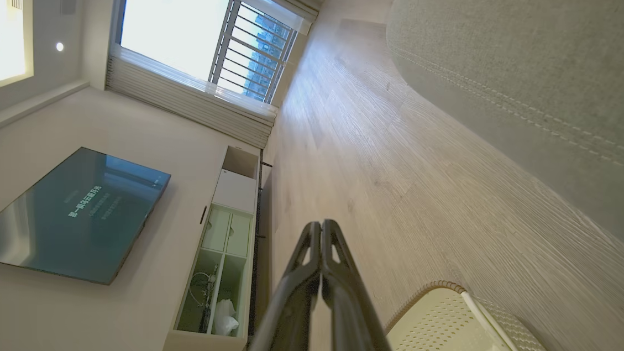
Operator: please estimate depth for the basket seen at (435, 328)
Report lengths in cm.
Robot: 46.6cm
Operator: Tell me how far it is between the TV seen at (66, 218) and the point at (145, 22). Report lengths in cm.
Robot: 250.2cm
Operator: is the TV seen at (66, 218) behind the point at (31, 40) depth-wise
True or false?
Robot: false
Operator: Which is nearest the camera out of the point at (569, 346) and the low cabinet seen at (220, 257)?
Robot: the point at (569, 346)
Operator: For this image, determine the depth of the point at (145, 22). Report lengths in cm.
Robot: 315.2cm
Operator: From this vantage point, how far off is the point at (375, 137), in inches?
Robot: 42.1in
